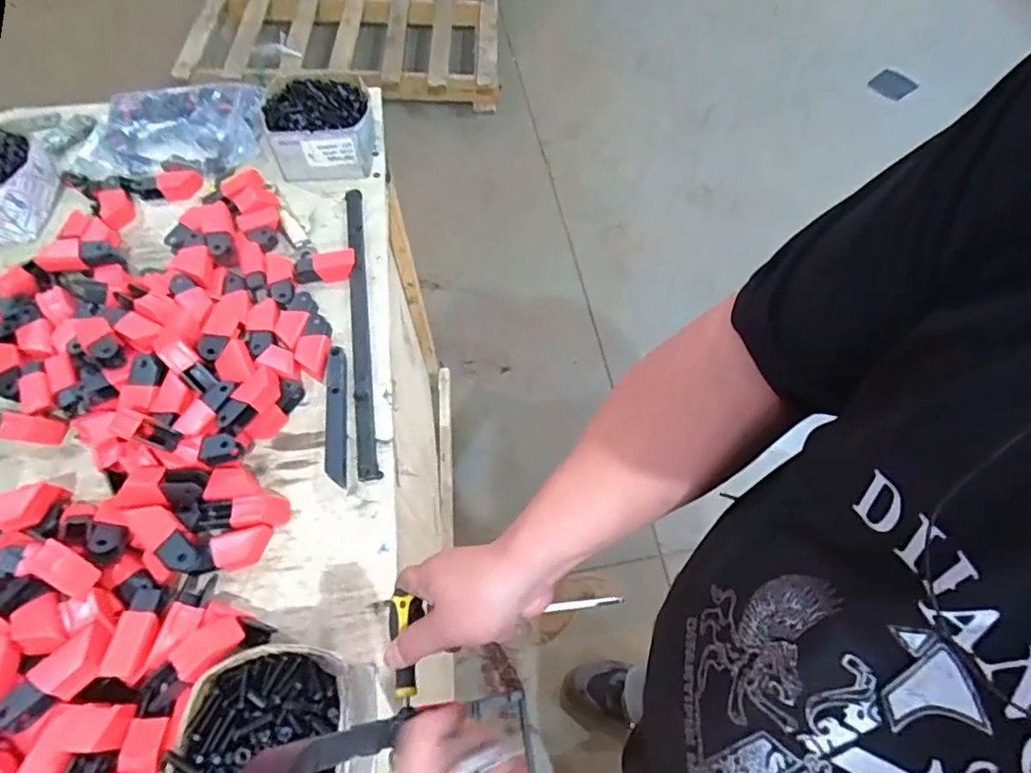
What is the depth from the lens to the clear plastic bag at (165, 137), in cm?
97.1
